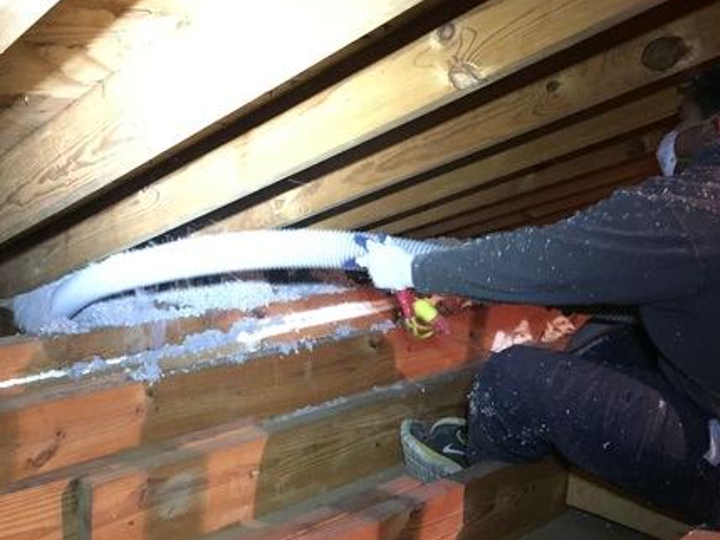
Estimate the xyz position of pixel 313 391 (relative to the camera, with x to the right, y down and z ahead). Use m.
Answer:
(-0.15, 0.38, 2.29)

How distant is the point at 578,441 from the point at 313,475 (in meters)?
0.71

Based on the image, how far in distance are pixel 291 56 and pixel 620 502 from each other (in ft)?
4.46

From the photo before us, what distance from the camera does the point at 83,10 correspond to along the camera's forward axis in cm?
142

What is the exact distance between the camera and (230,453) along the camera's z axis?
1.72 metres

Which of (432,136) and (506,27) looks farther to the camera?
(432,136)

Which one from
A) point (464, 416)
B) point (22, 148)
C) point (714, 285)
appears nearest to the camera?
point (714, 285)

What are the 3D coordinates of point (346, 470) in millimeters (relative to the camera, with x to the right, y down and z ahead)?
(-37, 553, 2018)

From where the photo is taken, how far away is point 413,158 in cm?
209

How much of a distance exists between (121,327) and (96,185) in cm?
63

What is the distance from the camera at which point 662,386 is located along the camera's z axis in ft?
5.08

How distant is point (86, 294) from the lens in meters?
2.37

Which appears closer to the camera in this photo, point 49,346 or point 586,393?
point 586,393

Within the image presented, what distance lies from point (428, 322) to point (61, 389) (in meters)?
1.21

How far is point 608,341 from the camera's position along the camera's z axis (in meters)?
1.84

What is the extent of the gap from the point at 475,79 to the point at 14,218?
1.34 m

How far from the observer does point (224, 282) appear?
2790mm

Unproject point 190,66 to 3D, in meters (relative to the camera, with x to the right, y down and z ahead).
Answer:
(-0.35, -0.41, 1.53)

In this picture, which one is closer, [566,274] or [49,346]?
[566,274]

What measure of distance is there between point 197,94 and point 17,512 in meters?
0.94

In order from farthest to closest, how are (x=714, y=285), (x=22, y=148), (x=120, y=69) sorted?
(x=22, y=148) → (x=120, y=69) → (x=714, y=285)

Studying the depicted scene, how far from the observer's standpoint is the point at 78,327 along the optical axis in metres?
2.35

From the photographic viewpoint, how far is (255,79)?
4.82 feet
